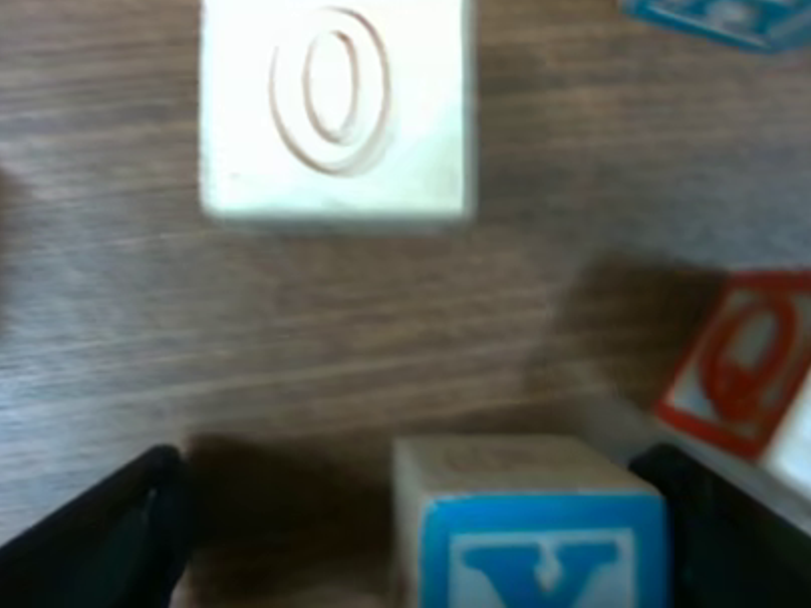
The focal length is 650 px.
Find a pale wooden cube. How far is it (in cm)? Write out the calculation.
Location: (340, 39)
Edges: (201, 93), (472, 93)
Size in pixels = 472 - 201 = 271 px
True size ~ 3.4 cm
Distance from the camera = focal length * true size / size in pixels = 650 * 3.4 / 271 = 8.2 cm
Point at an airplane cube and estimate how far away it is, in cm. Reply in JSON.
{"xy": [530, 520], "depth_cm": 7.8}
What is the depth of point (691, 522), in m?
0.078
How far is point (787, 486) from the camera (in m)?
0.086
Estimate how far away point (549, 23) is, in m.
0.118
